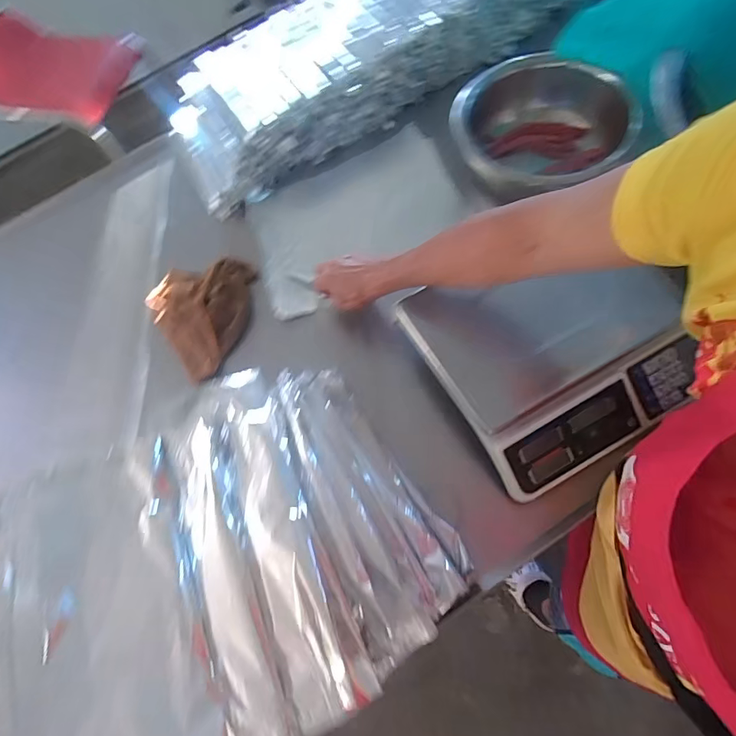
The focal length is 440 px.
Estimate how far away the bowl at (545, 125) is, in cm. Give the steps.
Edges: (449, 125), (642, 125)
True span ≈ 35.3 cm
Apparent span = 642 - 449 = 193 px
Depth = focal length * true span / apparent span = 440 * 35.3 / 193 = 80.5 cm
